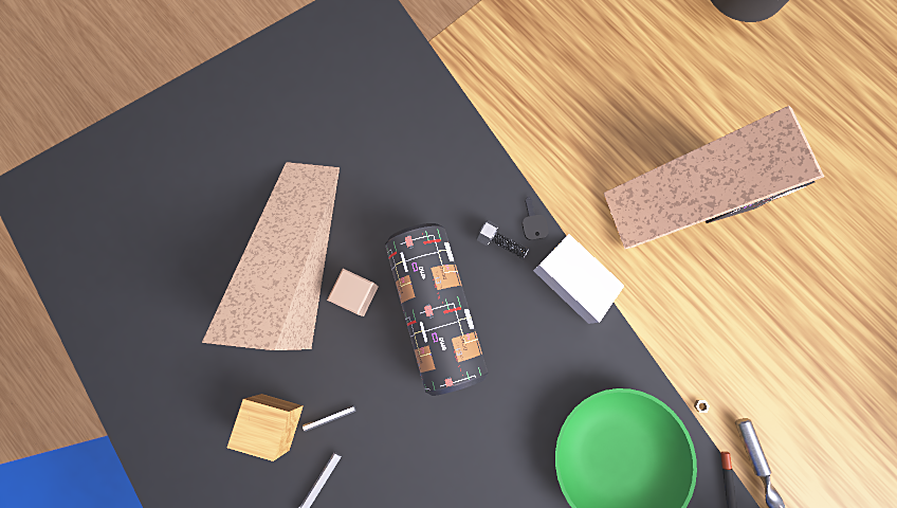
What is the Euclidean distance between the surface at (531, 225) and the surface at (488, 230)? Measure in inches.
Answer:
1.7 inches.
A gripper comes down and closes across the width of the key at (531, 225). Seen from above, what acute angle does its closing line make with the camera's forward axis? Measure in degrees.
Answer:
79 degrees.
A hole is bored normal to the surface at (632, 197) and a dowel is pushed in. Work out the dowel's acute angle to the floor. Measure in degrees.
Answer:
45 degrees.
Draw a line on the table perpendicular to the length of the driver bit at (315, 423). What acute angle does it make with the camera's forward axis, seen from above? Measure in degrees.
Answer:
21 degrees.
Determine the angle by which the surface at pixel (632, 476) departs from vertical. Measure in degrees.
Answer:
90 degrees.
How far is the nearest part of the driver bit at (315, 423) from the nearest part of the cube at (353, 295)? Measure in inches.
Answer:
3.0 inches.
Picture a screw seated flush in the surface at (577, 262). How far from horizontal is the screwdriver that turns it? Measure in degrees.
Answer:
56 degrees.
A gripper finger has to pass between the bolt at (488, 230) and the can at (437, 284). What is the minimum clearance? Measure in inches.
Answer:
1.1 inches.
